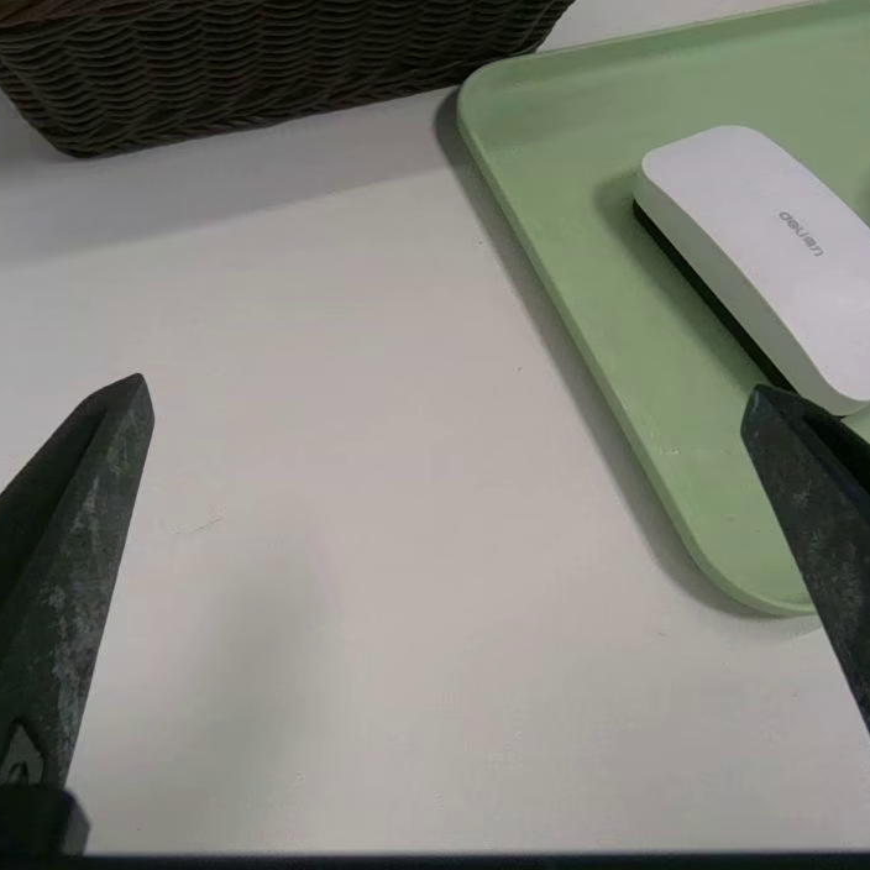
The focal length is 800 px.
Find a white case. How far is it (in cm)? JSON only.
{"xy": [792, 258], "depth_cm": 28.7}
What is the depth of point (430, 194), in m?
0.340
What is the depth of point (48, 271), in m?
0.312
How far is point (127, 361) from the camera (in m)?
0.294
